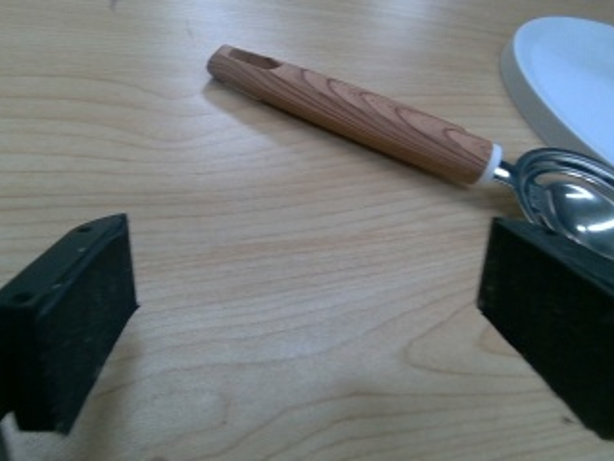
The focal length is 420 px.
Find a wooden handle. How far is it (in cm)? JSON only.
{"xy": [390, 127], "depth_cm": 15.9}
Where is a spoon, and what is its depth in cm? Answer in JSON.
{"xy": [582, 198], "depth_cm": 16.5}
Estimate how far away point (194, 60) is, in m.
0.18
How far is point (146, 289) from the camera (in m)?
0.12
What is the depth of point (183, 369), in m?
0.10
